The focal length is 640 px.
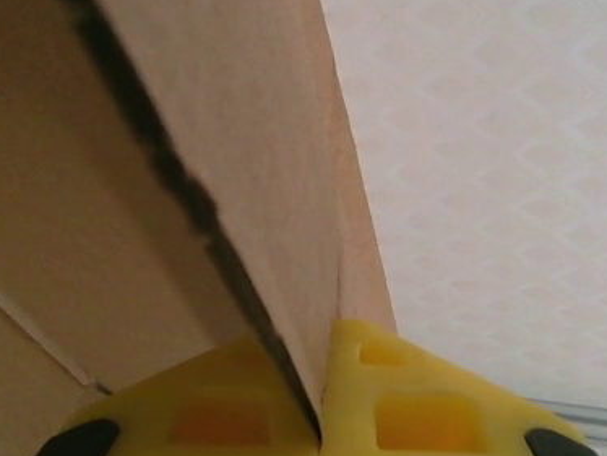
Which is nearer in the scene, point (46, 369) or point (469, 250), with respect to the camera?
point (46, 369)

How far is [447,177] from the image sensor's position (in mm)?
531

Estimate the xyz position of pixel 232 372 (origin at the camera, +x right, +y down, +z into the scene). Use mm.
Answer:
(-8, 17, 78)

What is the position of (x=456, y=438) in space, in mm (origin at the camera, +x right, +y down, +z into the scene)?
(17, 23, 72)

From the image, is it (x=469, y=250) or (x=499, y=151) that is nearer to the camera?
(x=499, y=151)

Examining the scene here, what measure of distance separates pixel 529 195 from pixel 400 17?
0.643ft

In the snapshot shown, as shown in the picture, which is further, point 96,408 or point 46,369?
point 46,369

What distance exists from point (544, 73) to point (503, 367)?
1.441 ft

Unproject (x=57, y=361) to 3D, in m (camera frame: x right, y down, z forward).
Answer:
(-0.098, 0.052, 0.260)

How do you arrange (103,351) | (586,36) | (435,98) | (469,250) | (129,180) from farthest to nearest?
(469,250), (435,98), (586,36), (103,351), (129,180)

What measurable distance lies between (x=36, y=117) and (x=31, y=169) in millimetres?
20

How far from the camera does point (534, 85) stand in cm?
43.1

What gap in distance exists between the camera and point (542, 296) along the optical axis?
626 mm

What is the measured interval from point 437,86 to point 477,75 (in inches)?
1.25

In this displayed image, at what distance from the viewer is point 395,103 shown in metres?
0.48

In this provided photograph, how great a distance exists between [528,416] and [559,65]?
397 mm

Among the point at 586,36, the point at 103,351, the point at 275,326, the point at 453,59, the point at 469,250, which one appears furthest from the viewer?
the point at 469,250

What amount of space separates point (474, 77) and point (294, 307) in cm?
41.0

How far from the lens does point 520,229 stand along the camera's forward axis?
558 mm

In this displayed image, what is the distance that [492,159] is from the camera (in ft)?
1.64

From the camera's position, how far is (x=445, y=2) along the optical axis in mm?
401

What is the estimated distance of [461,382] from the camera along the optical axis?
0.07 metres

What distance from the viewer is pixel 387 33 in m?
0.43
